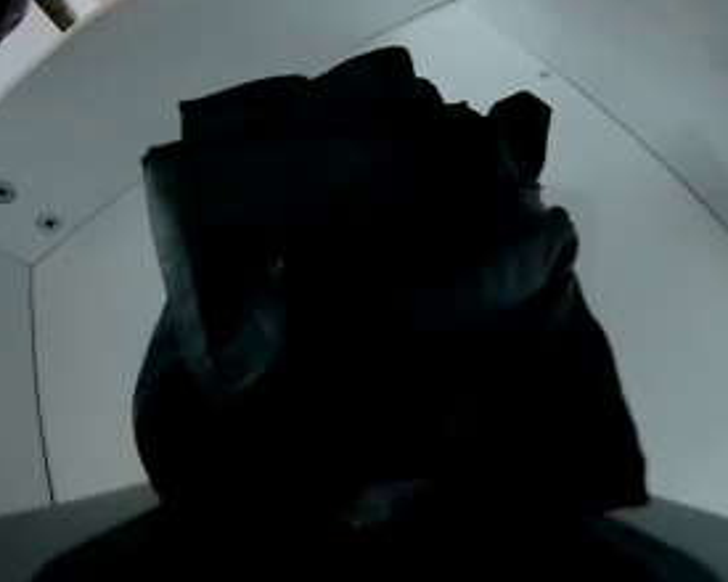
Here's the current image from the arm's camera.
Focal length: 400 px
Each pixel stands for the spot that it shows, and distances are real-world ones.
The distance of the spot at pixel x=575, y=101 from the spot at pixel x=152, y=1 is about 17.6cm.
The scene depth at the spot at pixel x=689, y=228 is 11.3cm.
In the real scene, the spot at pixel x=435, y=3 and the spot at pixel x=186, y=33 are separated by 12.6cm, point to point.
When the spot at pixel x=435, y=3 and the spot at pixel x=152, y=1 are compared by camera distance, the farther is the spot at pixel x=435, y=3.
